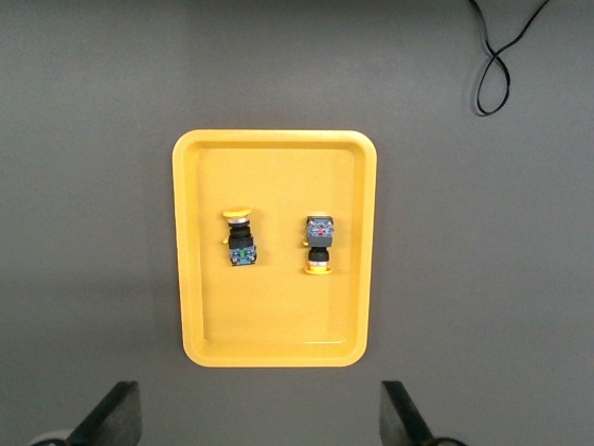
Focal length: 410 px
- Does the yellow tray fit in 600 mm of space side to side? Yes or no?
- yes
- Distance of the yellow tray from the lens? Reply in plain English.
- In this image, the depth of the yellow tray is roughly 606 mm.
